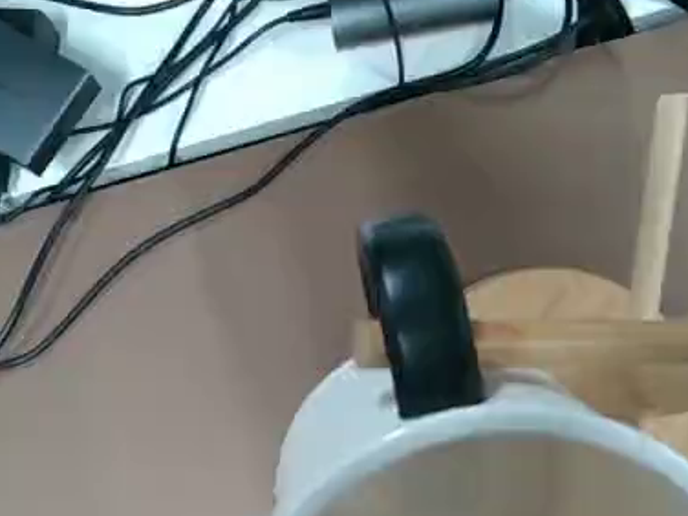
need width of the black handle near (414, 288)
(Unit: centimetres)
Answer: 1.5 centimetres
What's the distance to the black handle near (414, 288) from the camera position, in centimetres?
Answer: 12.2 centimetres
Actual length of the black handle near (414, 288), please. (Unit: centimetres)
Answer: 3.6 centimetres
